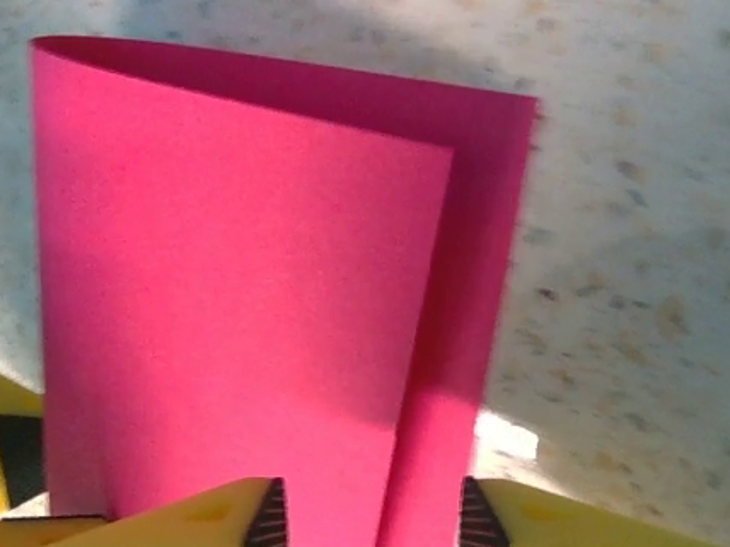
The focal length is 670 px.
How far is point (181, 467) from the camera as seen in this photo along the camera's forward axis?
0.129m

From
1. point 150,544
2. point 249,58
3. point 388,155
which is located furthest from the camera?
point 249,58

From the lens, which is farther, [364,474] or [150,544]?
[364,474]

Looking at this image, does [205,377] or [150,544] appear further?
[205,377]

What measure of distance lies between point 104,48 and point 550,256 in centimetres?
9.3

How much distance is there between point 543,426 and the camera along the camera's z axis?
99mm

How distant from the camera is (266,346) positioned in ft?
0.369

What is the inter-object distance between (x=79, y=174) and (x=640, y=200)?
9.5 centimetres

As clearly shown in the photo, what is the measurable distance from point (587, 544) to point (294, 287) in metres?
0.057

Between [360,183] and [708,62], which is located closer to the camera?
[708,62]

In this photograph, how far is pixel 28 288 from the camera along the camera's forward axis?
187mm

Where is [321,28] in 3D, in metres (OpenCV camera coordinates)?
(-0.007, -0.040, 0.108)

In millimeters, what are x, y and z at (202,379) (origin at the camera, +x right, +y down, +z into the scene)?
(-29, 19, 121)

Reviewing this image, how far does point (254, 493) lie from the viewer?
85 millimetres

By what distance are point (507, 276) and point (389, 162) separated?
0.078ft

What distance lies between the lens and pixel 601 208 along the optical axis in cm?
8.7

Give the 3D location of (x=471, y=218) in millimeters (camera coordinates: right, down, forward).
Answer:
(15, -8, 95)

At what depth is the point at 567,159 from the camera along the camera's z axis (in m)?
0.088

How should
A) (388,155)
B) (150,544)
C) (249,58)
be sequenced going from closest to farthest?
(150,544), (388,155), (249,58)

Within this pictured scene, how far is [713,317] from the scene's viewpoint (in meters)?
0.082

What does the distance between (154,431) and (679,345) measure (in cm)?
9.6

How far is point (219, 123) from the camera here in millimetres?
104
